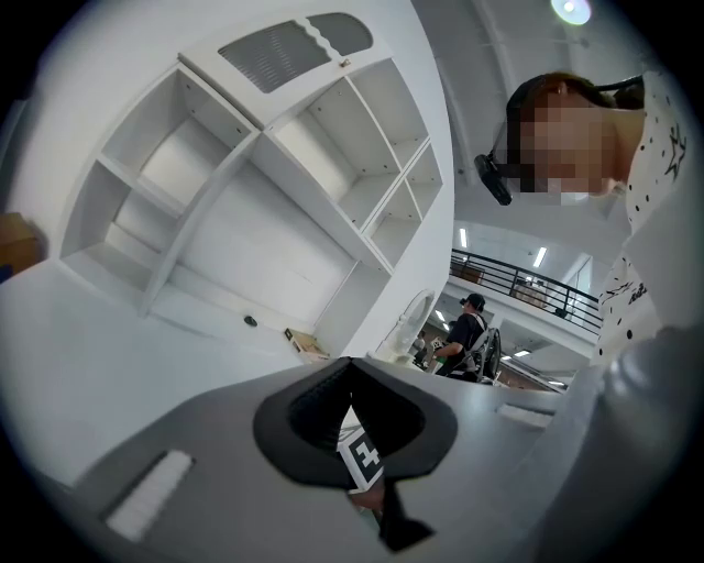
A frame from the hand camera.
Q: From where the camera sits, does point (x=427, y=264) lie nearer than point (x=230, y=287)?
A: Nope
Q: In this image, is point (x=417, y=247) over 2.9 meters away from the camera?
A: Nope
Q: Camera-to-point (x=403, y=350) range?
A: Approx. 1.67 meters
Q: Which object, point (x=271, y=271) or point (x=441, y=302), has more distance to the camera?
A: Point (x=441, y=302)
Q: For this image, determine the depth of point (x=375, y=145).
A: Approx. 0.51 meters
